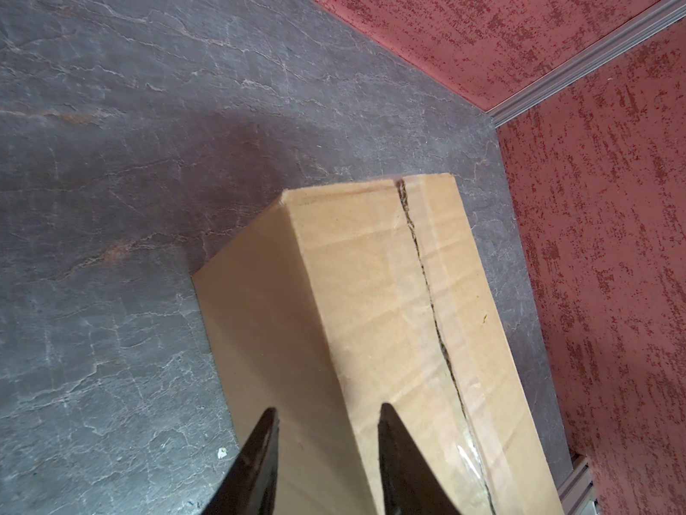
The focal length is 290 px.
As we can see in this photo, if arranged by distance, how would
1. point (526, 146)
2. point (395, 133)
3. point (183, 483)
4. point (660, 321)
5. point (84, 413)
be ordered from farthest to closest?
point (526, 146), point (660, 321), point (395, 133), point (183, 483), point (84, 413)

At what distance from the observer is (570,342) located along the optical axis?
0.634m

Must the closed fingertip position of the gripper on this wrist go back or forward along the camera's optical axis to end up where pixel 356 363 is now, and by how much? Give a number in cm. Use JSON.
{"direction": "forward", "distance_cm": 1.9}

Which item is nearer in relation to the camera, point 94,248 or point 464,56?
point 94,248

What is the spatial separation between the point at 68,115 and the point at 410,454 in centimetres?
29.3

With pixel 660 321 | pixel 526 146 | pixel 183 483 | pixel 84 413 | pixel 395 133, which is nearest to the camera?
pixel 84 413

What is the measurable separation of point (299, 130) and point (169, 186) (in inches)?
6.33

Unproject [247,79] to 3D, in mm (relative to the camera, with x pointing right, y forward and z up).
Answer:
(-104, 307, 180)

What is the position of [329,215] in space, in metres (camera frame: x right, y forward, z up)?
(-0.006, 0.121, 0.016)

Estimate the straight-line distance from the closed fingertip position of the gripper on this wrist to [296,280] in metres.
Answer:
0.048

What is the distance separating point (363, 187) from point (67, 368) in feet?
0.698

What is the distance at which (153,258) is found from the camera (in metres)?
0.218

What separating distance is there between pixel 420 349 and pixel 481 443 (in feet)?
0.194

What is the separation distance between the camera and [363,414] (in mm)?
111

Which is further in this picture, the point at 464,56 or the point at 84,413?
the point at 464,56

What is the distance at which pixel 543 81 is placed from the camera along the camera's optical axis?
0.660 meters

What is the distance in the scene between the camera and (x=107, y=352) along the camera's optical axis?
190 millimetres

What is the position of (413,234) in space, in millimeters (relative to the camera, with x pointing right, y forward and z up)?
(35, 148, 11)

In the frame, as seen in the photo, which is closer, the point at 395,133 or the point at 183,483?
the point at 183,483

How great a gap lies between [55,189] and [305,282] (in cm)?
20.8

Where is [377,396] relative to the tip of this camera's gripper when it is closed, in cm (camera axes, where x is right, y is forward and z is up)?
(1.9, 2.2, -0.1)

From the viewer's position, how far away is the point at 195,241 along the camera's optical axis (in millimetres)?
239

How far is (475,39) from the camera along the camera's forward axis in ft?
1.766

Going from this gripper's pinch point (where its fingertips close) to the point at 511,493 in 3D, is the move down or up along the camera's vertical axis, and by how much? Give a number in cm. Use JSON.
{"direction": "down", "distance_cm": 6.4}

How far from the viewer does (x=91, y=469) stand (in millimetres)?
174

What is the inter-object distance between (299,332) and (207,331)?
0.137 meters

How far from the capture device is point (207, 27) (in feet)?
0.952
